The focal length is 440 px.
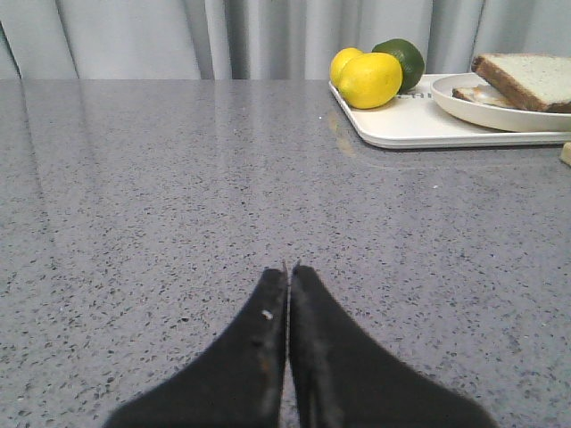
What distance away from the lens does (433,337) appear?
0.198 metres

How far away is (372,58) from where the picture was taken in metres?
0.506

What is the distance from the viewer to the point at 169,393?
0.207ft

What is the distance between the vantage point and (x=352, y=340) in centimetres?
8.0

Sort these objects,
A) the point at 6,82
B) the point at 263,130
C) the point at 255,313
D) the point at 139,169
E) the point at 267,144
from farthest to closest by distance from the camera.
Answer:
the point at 6,82 → the point at 263,130 → the point at 267,144 → the point at 139,169 → the point at 255,313

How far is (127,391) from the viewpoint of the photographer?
0.174 m

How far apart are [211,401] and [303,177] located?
0.297 metres

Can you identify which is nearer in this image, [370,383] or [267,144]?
[370,383]

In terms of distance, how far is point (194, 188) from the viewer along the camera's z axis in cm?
34.0

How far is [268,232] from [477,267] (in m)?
0.123

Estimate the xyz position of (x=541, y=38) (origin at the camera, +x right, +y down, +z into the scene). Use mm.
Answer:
(401, -245, 694)

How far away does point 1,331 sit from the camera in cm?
20.5

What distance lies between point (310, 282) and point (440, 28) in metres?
0.680

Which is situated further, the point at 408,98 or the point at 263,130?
the point at 408,98

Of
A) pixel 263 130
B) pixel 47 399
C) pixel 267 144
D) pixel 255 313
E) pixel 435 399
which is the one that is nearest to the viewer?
pixel 435 399

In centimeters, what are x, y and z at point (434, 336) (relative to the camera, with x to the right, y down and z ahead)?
(6.7, 6.4, 19.9)

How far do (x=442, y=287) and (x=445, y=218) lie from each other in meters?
0.074

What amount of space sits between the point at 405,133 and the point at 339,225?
204 millimetres

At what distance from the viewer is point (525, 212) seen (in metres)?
0.293

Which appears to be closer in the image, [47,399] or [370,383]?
[370,383]

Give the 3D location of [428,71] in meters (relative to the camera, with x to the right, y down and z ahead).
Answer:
(0.229, -0.197, 0.708)

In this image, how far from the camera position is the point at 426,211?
29.7 centimetres

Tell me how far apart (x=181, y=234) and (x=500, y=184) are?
239 millimetres
